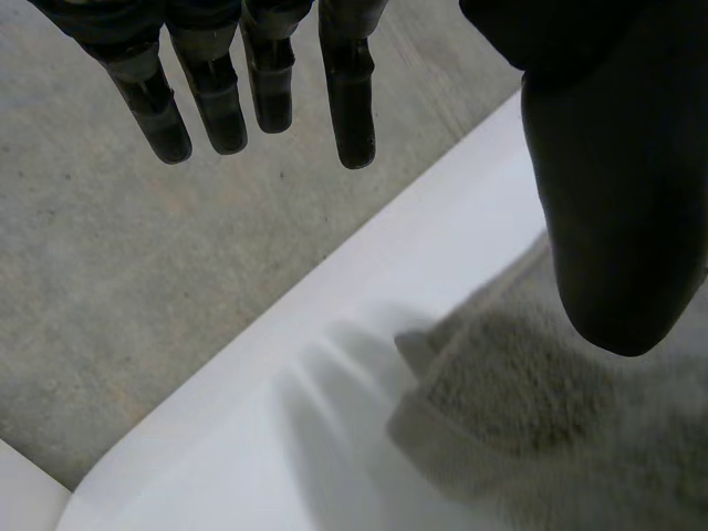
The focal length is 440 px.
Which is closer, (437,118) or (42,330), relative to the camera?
(42,330)

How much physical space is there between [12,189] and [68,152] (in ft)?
0.186

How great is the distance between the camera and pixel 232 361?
409 millimetres

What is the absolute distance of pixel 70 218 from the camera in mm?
400

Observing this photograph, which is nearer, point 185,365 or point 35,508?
point 35,508

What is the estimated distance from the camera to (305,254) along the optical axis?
48.1 centimetres

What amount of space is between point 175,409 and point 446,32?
509 millimetres

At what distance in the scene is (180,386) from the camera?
17.55 inches

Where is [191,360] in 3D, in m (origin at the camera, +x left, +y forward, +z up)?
(0.169, 0.449, -0.094)

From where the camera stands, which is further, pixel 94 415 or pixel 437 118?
pixel 437 118

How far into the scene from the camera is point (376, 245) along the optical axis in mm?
419

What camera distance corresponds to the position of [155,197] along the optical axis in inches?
16.69

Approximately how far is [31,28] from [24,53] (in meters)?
0.023

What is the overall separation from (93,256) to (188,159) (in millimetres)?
129

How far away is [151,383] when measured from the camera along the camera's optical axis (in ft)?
1.437

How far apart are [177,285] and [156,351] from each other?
6.9cm

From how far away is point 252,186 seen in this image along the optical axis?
1.491ft

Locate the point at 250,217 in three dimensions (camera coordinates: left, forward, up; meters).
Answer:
(0.110, 0.457, 0.055)

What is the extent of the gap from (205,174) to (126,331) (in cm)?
17.4

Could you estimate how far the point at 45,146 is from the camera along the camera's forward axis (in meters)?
0.388

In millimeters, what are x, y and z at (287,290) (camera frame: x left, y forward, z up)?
(74, 477, -23)
